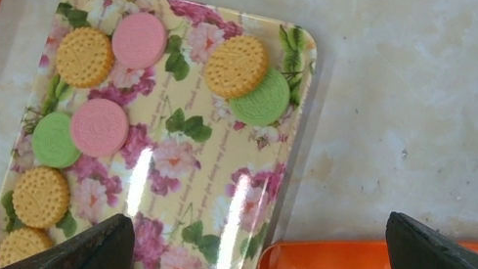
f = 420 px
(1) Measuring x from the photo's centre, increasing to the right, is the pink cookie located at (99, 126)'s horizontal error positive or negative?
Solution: negative
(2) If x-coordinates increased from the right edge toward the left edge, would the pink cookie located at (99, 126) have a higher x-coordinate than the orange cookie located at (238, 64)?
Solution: yes
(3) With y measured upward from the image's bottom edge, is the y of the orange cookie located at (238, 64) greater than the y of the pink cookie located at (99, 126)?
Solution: yes
